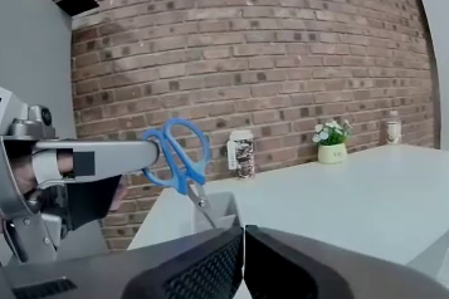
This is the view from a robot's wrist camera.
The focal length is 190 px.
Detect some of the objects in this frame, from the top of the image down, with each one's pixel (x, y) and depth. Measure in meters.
- potted flower plant: [331, 137], 0.732 m
- white pen holder: [223, 209], 0.398 m

